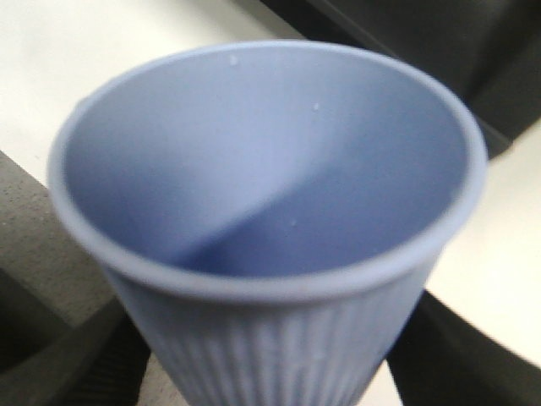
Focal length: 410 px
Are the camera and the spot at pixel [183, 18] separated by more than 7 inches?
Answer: Yep
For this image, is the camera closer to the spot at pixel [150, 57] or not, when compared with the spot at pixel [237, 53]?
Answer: Nope
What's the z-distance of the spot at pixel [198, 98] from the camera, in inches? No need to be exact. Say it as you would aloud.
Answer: Four inches
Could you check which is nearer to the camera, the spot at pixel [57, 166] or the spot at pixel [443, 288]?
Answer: The spot at pixel [57, 166]
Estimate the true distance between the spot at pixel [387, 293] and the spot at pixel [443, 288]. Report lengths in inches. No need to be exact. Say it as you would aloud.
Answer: Thirteen inches
